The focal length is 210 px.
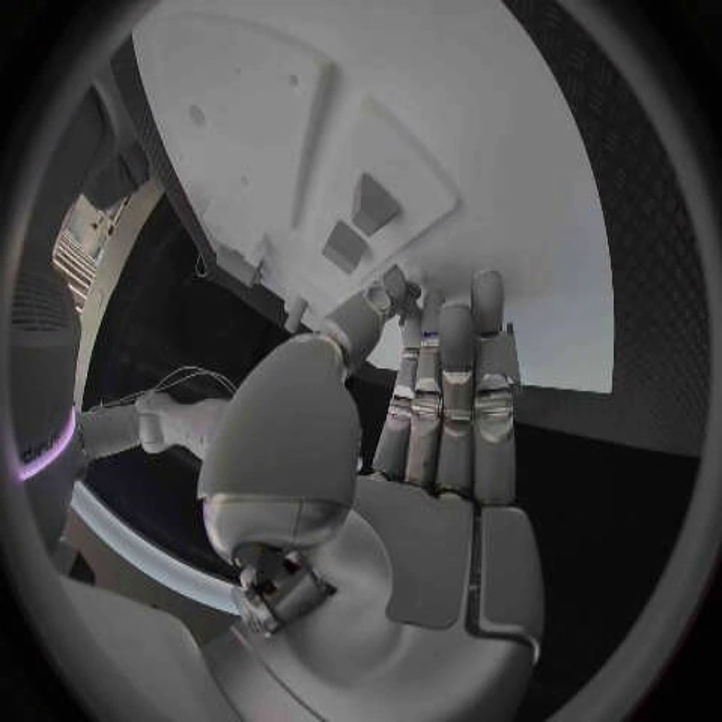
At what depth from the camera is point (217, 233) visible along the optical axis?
0.179 metres

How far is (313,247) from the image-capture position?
0.502 feet

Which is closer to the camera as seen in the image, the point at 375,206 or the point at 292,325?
the point at 375,206

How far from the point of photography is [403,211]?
0.279 ft

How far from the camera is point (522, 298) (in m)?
0.095

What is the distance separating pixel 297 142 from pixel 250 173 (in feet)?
0.177

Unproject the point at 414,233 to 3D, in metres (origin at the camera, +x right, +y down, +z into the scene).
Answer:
(0.025, -0.051, 0.093)

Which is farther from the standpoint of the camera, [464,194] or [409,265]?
[409,265]

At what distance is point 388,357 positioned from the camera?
352 mm

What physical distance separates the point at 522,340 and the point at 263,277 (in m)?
0.331

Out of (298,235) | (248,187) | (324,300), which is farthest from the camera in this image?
(324,300)

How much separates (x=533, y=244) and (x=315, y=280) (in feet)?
0.634

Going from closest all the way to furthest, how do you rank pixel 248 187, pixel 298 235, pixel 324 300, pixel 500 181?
pixel 500 181
pixel 248 187
pixel 298 235
pixel 324 300

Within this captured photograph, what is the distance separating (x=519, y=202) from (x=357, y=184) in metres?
0.071

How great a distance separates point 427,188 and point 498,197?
0.030m

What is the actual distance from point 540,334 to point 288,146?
0.175 m

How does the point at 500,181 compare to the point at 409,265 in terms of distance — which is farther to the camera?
the point at 409,265

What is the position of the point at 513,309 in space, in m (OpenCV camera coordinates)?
(0.094, -0.026, 0.106)

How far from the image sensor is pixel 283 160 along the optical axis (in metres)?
0.084

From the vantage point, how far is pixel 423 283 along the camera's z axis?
0.435ft

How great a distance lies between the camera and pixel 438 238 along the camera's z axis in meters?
0.097

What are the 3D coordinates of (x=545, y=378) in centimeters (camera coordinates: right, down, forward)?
(16.3, 1.2, 13.9)

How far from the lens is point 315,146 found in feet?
0.245
